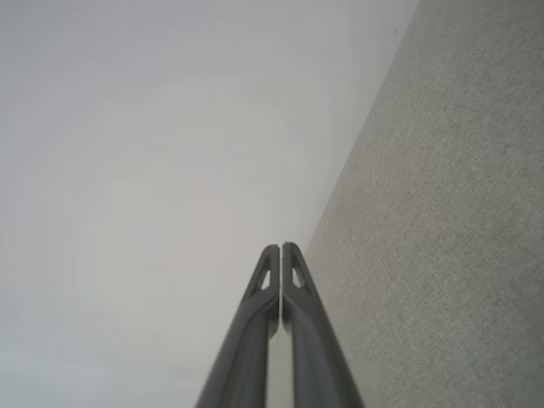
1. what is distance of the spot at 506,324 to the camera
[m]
0.139 m.
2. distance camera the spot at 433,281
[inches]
7.5 in, roughly.
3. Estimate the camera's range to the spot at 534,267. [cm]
Looks like 13.1 cm.
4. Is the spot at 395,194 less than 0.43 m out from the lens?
Yep
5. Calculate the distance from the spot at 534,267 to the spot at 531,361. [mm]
About 44 mm.
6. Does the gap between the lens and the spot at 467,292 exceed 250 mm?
Nope
